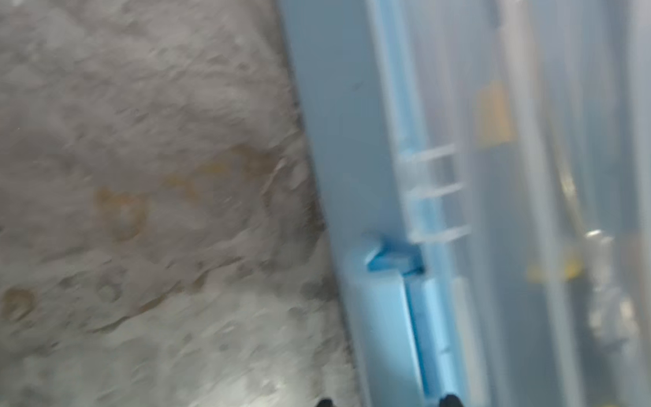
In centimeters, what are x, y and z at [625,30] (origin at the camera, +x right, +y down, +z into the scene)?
(5.1, -2.8, 5.8)

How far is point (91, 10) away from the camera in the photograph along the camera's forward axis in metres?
0.13

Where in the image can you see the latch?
[384, 314]

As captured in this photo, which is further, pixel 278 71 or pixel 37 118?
pixel 278 71

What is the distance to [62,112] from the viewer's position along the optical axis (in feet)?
0.42

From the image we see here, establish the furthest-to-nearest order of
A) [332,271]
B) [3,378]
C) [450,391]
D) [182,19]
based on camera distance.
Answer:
1. [332,271]
2. [182,19]
3. [3,378]
4. [450,391]

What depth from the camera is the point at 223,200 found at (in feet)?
0.49

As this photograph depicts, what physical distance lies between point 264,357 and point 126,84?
100mm

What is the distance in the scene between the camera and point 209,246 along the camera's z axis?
0.15m

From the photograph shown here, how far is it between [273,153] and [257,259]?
0.126 ft

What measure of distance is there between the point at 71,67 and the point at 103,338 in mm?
78

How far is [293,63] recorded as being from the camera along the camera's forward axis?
6.26 inches

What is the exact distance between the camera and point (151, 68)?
140 mm

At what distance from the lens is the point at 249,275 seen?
152mm

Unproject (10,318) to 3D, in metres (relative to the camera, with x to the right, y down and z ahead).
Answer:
(-0.085, 0.030, 0.123)

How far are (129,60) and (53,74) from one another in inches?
0.80

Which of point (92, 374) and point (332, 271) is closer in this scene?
point (92, 374)

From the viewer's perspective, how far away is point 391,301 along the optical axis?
96mm
